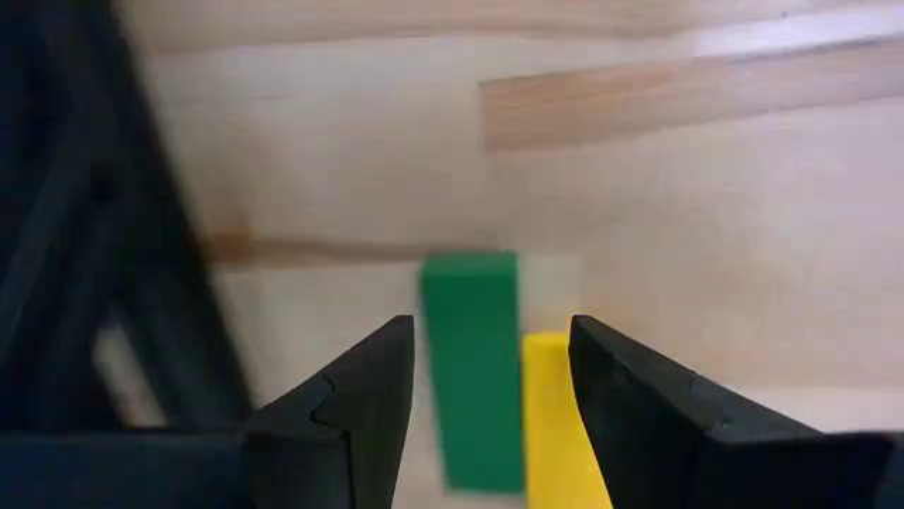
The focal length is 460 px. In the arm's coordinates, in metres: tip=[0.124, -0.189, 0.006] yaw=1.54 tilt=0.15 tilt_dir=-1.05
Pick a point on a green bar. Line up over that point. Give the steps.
Green bar: at (473, 369)
Where the gripper would land: (500, 301)
Error right in the image ≈ -0.007 m
Error up in the image ≈ -0.024 m
Image right, in the arm's axes = (cos(yaw), sin(yaw)) = (cos(1.54), sin(1.54)) = (0.031, 1.000)
Image up, in the arm's axes = (-sin(yaw), cos(yaw)) = (-1.000, 0.031)
Move = error right × image right + error up × image up = -0.007 × (0.031, 1.000) + (-0.024) × (-1.000, 0.031) = (0.024, -0.008) m
Goal = tip + move = (0.124, -0.189) + (0.024, -0.008) = (0.148, -0.197) m
Distance to move = √(0.024² + (-0.008)²) = 0.025 m
Lined up before moving (within 0.02 m)? 0.025 ≥ 0.02, so no
